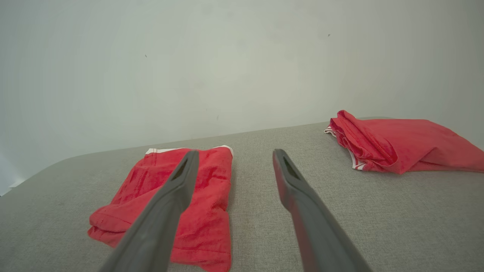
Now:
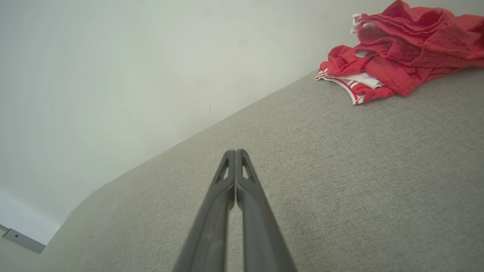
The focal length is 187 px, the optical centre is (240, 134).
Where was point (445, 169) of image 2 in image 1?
[417, 253]
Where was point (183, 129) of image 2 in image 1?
[183, 128]
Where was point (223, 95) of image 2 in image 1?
[233, 111]
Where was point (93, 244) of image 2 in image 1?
[63, 213]
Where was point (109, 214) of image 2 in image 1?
[88, 187]
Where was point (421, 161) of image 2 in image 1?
[399, 240]
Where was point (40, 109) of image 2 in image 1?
[54, 59]
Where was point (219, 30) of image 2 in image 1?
[252, 55]
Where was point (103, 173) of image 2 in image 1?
[87, 141]
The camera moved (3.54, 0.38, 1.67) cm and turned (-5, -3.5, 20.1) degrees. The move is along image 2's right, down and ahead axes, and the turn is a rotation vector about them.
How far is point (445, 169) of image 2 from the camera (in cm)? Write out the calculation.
In image 1: (417, 253)
Lens distortion: too large to triangulate
Estimated depth ≈ 14.8 cm
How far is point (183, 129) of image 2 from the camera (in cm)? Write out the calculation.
In image 1: (183, 128)
Lens distortion: small
With the camera's turn undone = (183, 128) rotated by (5, 3.5, -20.1) degrees = (194, 130)
Disparity in x = 194 − 183 = 11 px
Pixels from centre = 194 − 240 = -46 px
Depth = (focal length × move right − pixels from centre × move ahead) ÷ disparity = (187 × 3.54 − (-46) × 1.67) ÷ 11 = (661.98 − (-76.82)) ÷ 11 = 738.8 ÷ 11 = 67.2 cm
